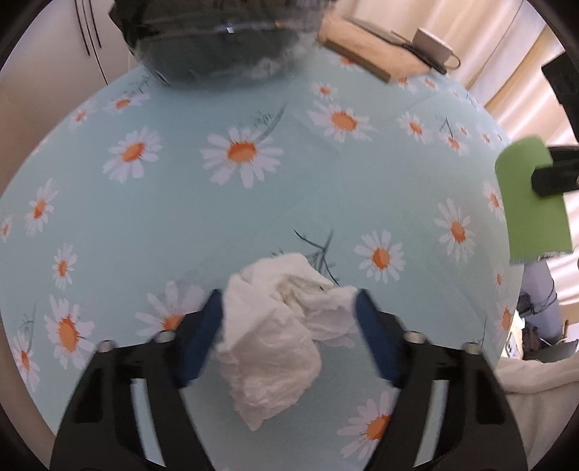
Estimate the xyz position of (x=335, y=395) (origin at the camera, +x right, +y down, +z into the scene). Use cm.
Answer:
(2.9, 10.1, 11.2)

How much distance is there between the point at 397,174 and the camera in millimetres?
179

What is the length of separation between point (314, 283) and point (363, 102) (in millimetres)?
215

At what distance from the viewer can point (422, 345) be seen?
0.07 meters

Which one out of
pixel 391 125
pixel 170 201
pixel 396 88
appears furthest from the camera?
pixel 396 88

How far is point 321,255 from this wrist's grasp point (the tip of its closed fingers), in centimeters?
3.3

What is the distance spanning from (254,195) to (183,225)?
5.2cm

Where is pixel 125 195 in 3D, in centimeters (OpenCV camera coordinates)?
(-12.5, -3.0, 13.5)

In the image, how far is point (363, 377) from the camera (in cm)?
11.9

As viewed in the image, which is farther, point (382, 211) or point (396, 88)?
point (396, 88)

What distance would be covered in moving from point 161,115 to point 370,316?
0.23 meters

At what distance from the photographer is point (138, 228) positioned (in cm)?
12.9

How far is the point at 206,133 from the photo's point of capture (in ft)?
0.54

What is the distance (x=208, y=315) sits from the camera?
0.09 metres

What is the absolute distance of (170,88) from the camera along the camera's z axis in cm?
18.1

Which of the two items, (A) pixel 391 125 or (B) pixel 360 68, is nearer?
(A) pixel 391 125

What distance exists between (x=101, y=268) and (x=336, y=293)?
156mm

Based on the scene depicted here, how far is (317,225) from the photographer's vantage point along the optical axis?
0.15 m

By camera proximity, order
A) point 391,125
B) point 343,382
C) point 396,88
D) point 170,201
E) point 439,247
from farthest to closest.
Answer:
point 396,88 > point 391,125 > point 439,247 > point 170,201 > point 343,382

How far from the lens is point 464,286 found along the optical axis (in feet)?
0.50

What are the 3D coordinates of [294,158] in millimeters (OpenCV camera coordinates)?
(4, -60, 166)

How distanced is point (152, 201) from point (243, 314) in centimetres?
11.0

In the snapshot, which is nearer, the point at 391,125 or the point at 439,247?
the point at 439,247

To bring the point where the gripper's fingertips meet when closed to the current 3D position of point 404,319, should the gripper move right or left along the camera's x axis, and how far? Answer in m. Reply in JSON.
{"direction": "right", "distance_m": 0.082}

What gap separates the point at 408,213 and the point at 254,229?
125mm

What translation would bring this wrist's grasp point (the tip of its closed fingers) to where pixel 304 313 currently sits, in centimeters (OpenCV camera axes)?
(0.8, 0.5, -2.3)

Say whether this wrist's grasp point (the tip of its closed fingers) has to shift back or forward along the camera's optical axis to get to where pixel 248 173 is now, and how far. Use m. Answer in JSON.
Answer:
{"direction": "forward", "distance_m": 0.025}
